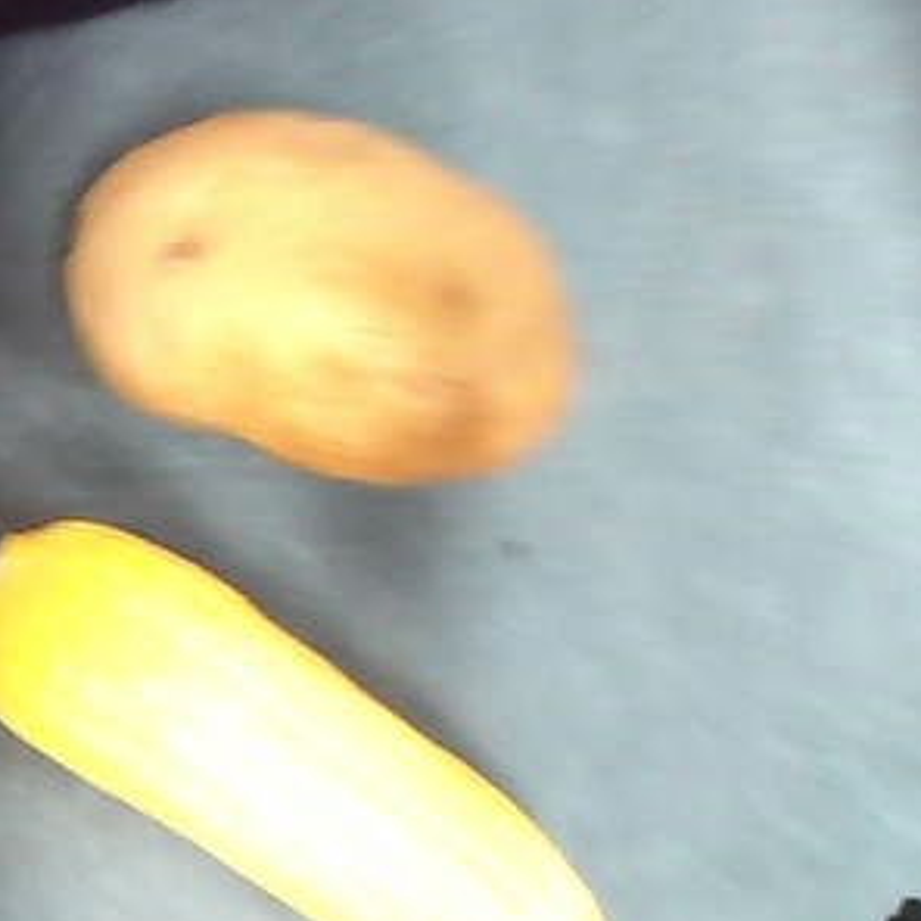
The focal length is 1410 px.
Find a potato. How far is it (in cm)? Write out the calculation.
Pixel: (290, 278)
Edge pixels: (83, 207), (574, 379)
Size in the image = √((574 - 83)² + (379 - 207)²) = 520 px
Actual size ≈ 9.3 cm
Distance = focal length · actual size / size in the image = 1410 · 9.3 / 520 = 25.2 cm
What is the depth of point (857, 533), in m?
0.338
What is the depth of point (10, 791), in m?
0.256
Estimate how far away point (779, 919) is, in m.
0.314
